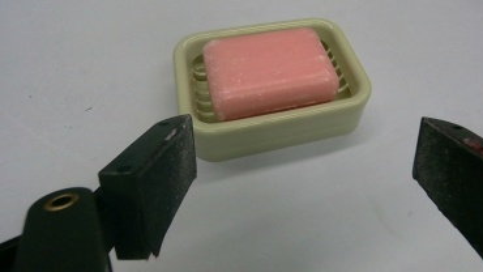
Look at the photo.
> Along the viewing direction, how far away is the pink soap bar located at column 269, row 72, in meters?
I'd estimate 0.166 m.
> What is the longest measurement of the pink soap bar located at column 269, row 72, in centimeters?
I make the pink soap bar located at column 269, row 72 about 7.4 cm.
